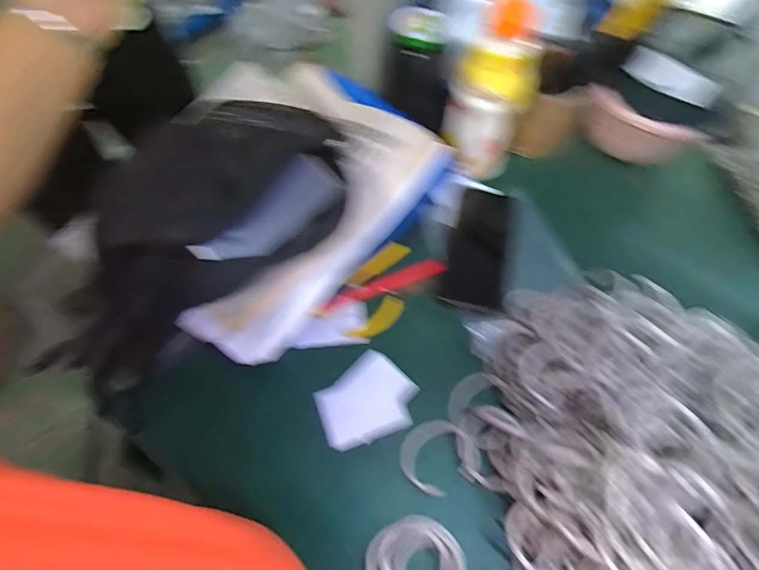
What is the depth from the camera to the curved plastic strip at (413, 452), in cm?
39.9
